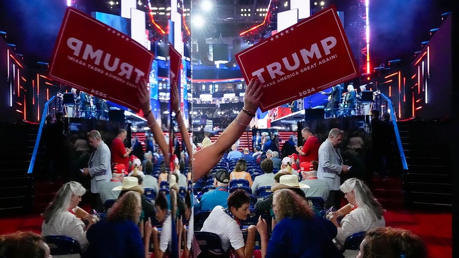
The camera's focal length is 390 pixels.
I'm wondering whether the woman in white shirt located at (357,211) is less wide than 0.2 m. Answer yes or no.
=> No
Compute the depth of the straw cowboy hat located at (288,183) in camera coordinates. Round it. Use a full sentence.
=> The straw cowboy hat located at (288,183) lies at roughly 4.1 m from the camera.
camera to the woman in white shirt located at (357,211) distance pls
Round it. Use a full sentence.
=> From the viewpoint of this photo, the woman in white shirt located at (357,211) is 4.0 m away.
